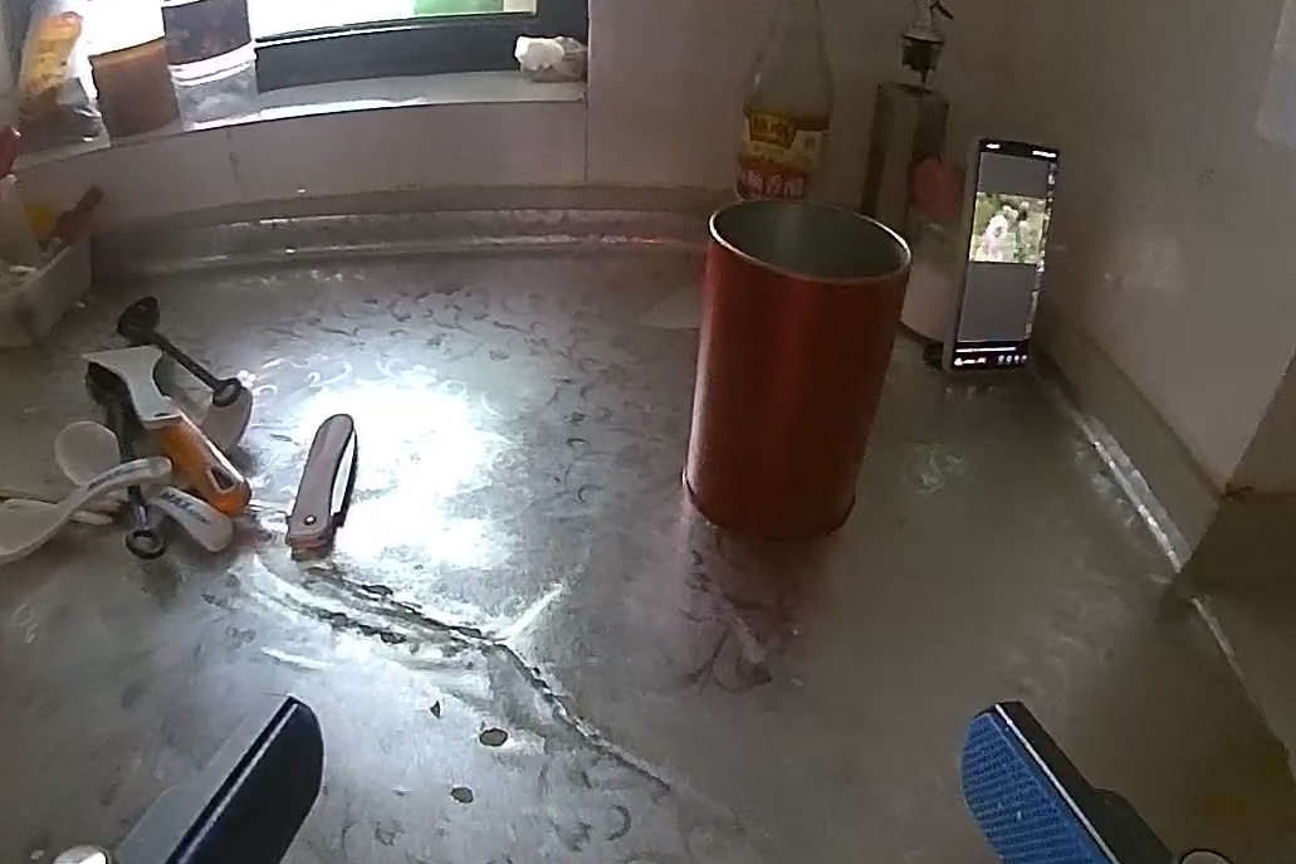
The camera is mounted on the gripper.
Question: From this photo, how wide is the empty red canister?
Answer: ~8.2 centimetres

Question: Judging from the image, how far is the empty red canister seen at <793, 382> from the oil dispenser seen at <913, 131>?
Answer: ~31.2 centimetres

Question: Measure longest side of the empty red canister.
Answer: ~16.1 centimetres

Question: Depth comparison between the pink folding knife seen at <322, 483> and the sauce bottle: which is farther?
Answer: The sauce bottle

Question: between the phone and the orange-handled knife seen at <203, 458> which is further from camera
Answer: The phone

